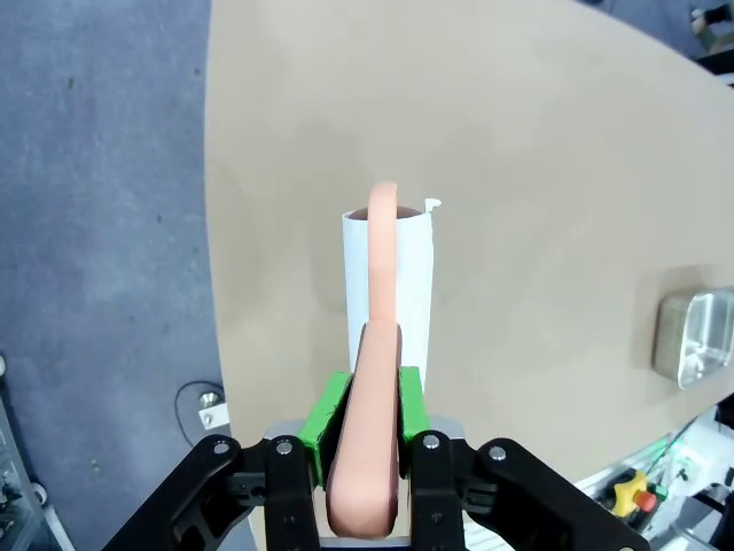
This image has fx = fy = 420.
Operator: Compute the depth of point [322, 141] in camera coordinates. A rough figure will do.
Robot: Maybe 31 centimetres.
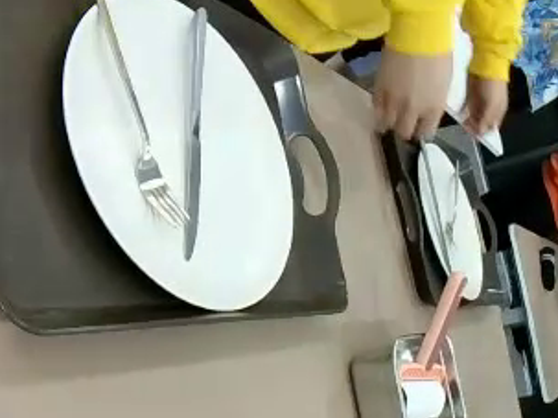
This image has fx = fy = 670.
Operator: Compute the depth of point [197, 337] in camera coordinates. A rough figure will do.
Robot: Maybe 48 centimetres.
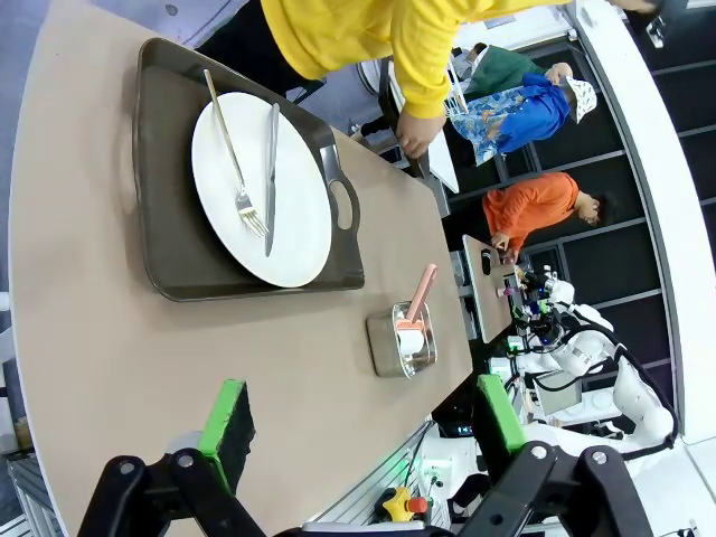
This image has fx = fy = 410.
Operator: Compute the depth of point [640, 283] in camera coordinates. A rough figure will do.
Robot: Maybe 363 centimetres.
